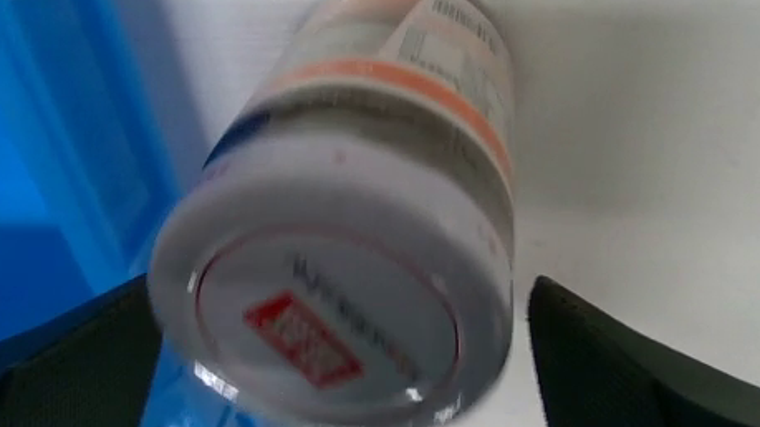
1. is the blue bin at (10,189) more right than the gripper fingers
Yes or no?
No.
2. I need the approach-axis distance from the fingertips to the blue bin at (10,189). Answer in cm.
I'd say 6.9 cm.
